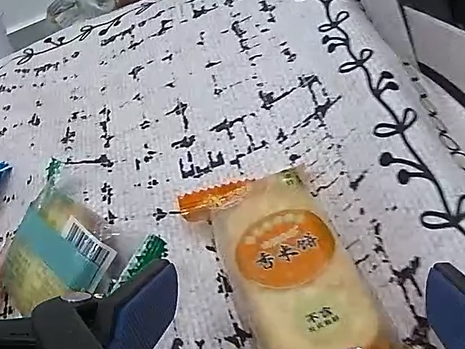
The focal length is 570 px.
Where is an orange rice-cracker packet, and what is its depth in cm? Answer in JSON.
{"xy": [327, 341], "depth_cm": 15.3}
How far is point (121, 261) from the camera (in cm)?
18.7
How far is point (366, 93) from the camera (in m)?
0.230
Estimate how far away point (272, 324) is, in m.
0.161
